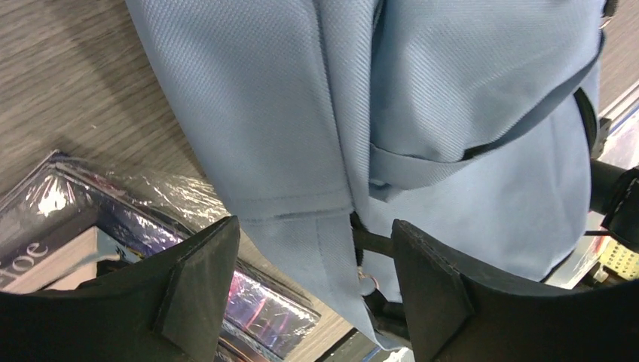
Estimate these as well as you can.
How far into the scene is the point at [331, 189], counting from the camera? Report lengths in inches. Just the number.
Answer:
5.4
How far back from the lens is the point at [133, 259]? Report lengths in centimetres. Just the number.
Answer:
15.6
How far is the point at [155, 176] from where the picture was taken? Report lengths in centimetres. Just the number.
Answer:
17.0
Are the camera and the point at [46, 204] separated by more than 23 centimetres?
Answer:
no
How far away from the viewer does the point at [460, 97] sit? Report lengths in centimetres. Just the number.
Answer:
13.0
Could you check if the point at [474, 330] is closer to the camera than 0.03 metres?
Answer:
no
